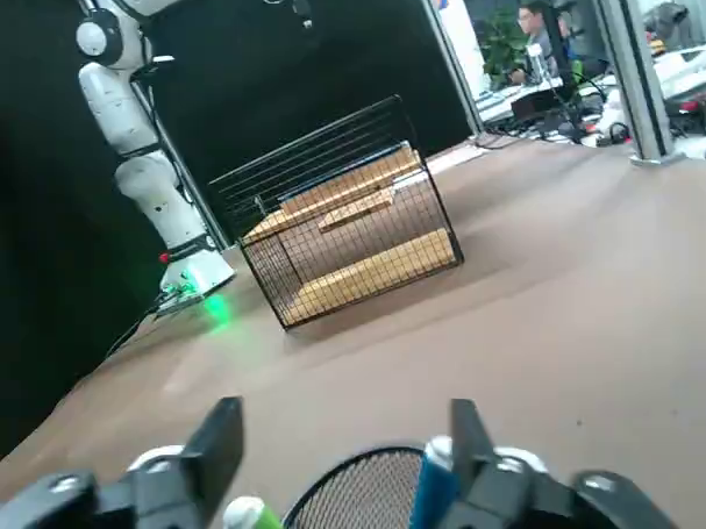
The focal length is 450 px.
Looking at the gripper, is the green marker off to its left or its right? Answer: left
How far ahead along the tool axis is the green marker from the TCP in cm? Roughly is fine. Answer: 2
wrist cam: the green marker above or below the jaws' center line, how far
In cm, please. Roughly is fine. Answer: down: 5
